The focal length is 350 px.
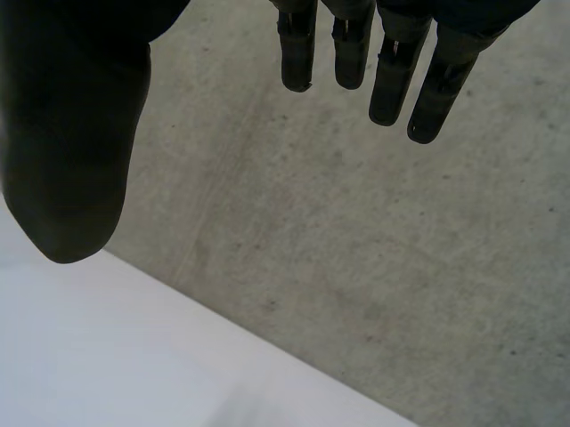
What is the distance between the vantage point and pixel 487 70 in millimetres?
608

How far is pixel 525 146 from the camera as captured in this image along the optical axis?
60.4 centimetres

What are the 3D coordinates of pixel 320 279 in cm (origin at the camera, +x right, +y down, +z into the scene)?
(7.5, 13.6, 69.2)

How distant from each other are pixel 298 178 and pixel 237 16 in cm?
34.6

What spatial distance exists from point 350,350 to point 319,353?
0.205 feet

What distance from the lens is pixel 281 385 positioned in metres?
0.614

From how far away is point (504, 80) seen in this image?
23.78 inches

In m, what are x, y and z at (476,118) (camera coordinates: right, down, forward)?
(0.344, -0.163, 0.618)

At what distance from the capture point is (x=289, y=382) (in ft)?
2.065

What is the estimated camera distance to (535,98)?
0.596 meters

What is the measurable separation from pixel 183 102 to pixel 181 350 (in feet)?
1.589

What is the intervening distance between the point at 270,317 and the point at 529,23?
2.321 feet

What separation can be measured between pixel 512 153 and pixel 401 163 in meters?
0.188

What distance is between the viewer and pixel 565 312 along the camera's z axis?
0.606 meters

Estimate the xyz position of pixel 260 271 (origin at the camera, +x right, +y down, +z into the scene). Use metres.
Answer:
(-0.043, 0.125, 0.716)

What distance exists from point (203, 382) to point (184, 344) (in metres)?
0.082

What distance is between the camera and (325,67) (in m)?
0.666

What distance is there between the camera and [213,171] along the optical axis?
0.725 metres
